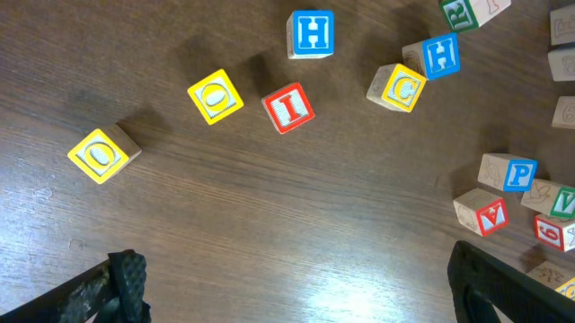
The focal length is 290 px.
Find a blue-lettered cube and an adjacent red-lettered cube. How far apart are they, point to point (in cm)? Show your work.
Blue-lettered cube: pixel (432, 57), depth ~ 23.0 cm
Adjacent red-lettered cube: pixel (286, 103), depth ~ 21.9 cm
Gap across the image ~ 12.2 cm
Depth gap = 23.0 - 21.9 = 1.1 cm
Total distance = sqrt(gap across the image**2 + depth gap**2) = sqrt(12.2**2 + 1.1**2) = 12.2 cm
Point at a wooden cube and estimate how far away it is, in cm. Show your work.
Position in the image: (106, 151)
Edges: (85, 171), (124, 132)
Span in pixels = sqrt((124 - 85)**2 + (171 - 132)**2) = 55 px
Physical span ~ 3.9 cm
Distance = focal length * physical span / span in pixels = 290 * 3.9 / 55 = 20.6 cm
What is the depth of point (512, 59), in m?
0.27
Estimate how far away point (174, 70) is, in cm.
23.1
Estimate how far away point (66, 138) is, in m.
0.23
